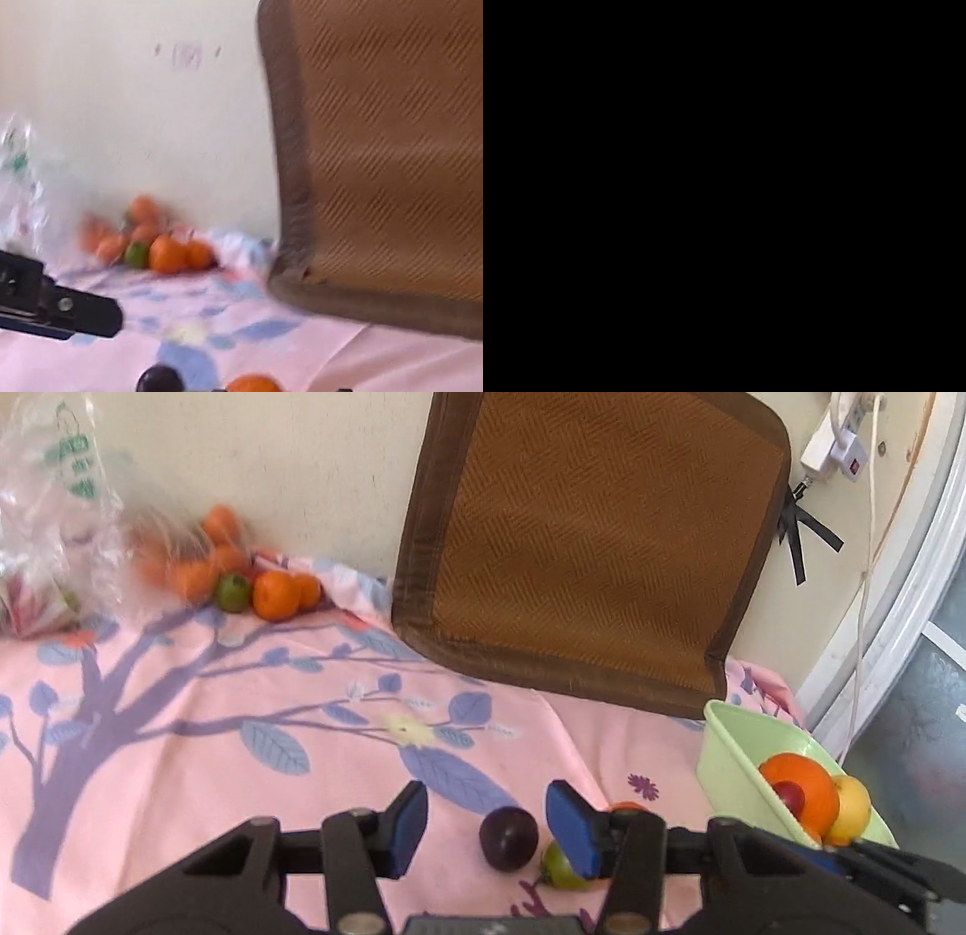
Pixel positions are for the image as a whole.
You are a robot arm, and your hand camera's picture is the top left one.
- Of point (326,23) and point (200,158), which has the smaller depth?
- Point (326,23) sits closer.
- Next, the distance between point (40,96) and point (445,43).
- Around 51.3 centimeters.
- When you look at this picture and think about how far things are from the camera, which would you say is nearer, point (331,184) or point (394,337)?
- Point (394,337) is nearer the lens.
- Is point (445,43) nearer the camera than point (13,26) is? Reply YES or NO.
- YES
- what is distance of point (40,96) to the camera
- The camera is 64.7 centimeters from point (40,96).
